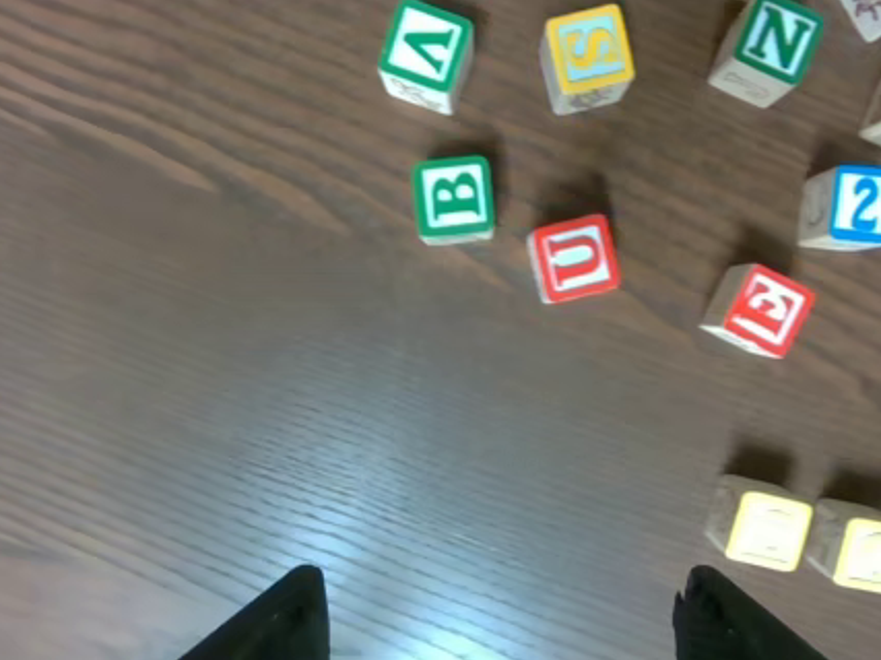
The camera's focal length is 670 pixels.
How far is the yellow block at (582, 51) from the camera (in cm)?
26.4
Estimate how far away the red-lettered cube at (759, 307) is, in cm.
26.8
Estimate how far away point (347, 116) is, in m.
0.29
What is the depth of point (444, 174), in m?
0.27
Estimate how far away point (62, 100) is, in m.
0.29
